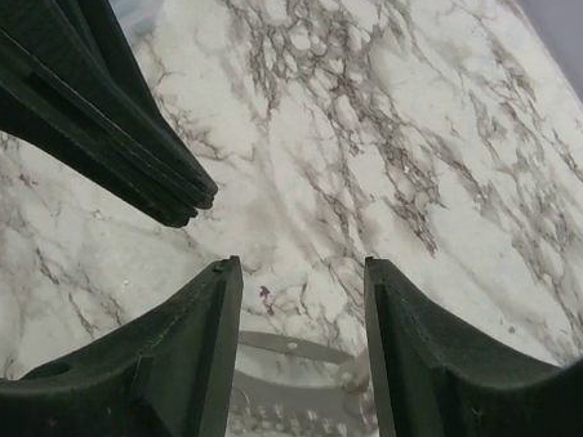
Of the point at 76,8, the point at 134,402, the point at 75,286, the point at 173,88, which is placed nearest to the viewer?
the point at 134,402

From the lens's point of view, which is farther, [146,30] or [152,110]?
[146,30]

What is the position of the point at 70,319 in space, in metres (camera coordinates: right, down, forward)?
(-0.155, 0.071, 0.365)

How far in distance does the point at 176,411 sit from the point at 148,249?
32.2 centimetres

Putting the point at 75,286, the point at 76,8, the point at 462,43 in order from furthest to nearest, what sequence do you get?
the point at 462,43 → the point at 75,286 → the point at 76,8

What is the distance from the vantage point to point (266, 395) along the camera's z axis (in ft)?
1.267

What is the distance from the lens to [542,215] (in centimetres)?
53.9

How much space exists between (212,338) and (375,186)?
1.270ft

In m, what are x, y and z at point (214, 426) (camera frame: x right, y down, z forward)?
(-0.017, 0.047, 0.118)

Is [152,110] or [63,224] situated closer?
[152,110]

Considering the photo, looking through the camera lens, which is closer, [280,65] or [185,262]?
[185,262]

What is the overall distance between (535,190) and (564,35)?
0.241 metres

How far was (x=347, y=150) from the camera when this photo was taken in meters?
0.489

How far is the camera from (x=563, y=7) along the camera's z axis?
62.4cm

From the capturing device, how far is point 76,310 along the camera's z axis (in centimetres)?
36.8

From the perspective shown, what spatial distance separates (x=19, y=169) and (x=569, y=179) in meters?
0.562

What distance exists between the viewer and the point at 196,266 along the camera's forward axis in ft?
1.329

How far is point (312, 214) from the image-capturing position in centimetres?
45.3

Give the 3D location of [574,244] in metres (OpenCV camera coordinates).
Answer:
(0.313, 0.029, 0.539)

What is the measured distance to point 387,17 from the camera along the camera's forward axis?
22.59 inches

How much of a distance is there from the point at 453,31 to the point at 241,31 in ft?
0.887

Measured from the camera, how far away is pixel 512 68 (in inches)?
24.09

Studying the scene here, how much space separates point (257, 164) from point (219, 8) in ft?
0.570
